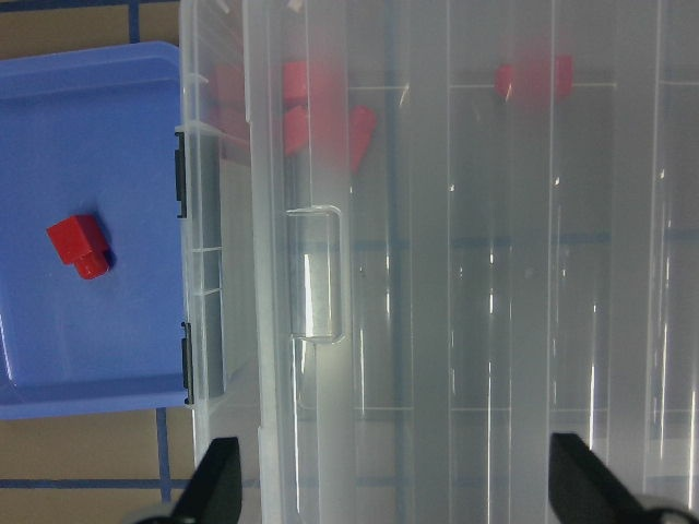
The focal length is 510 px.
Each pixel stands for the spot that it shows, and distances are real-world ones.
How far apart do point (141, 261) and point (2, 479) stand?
0.28 meters

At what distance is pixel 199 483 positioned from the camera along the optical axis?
4.72 inches

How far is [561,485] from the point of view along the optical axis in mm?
137

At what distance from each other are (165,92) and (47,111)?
116mm

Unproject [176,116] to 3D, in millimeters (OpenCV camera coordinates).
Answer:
(-165, -139, 475)

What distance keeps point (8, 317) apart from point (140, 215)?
17.1cm

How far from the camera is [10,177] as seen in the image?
1.603ft

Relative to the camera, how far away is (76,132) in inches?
18.94

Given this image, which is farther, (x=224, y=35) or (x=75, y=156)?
(x=75, y=156)

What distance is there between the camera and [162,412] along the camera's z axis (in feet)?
1.65

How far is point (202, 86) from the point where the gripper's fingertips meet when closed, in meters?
0.25

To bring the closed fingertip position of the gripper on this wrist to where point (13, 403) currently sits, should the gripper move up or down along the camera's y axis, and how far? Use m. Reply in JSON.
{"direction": "down", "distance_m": 0.076}

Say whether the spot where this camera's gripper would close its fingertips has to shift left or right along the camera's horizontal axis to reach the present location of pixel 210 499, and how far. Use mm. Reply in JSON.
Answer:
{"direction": "left", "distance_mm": 45}

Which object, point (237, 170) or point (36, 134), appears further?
point (36, 134)

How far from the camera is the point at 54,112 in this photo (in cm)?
48.0

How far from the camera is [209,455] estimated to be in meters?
0.13

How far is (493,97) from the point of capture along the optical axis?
1.508ft

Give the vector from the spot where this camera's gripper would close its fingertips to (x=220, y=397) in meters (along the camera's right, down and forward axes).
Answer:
(-0.102, 0.033, 0.183)

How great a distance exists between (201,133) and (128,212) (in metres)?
0.21

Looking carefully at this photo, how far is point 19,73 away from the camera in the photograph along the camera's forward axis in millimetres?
453

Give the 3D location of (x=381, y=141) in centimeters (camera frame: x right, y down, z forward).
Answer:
(2.7, -11.3, 46.7)

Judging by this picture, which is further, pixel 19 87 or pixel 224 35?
pixel 19 87

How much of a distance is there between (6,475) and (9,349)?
0.436 ft

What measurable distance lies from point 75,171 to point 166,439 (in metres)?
0.28

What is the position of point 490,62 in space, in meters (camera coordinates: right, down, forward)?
(0.124, -0.181, 0.455)
